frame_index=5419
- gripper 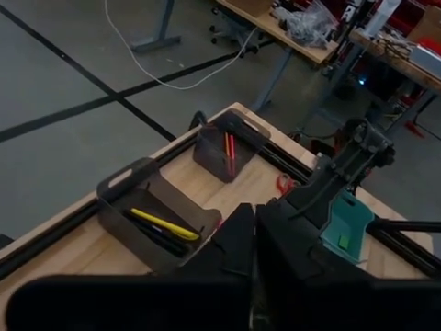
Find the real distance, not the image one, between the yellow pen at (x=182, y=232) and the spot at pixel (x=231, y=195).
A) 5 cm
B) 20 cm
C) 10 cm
B
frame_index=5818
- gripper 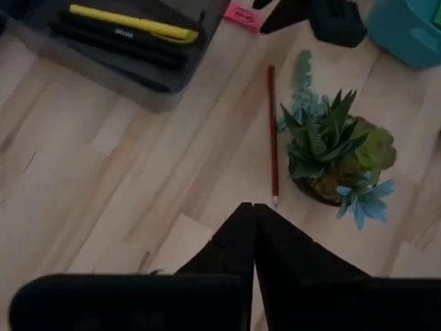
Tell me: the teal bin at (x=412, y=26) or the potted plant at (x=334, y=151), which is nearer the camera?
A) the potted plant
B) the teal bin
A
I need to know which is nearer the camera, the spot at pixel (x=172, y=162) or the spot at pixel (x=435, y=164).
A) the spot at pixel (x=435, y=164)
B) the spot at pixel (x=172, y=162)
B
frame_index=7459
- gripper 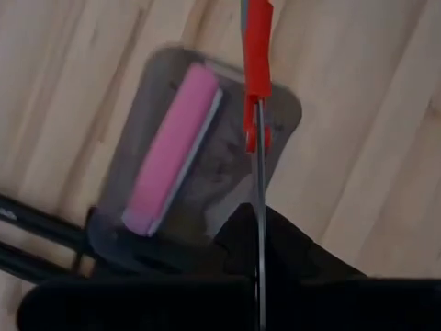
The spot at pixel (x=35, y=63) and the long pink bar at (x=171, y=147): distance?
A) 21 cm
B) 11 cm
A
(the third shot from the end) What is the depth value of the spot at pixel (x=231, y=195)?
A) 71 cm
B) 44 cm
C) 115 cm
A
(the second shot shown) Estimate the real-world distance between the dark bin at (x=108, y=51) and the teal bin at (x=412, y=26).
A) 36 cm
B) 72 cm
A
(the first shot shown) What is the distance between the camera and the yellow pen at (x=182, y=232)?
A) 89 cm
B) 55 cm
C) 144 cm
B
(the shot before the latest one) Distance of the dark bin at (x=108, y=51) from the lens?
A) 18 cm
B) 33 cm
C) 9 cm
B
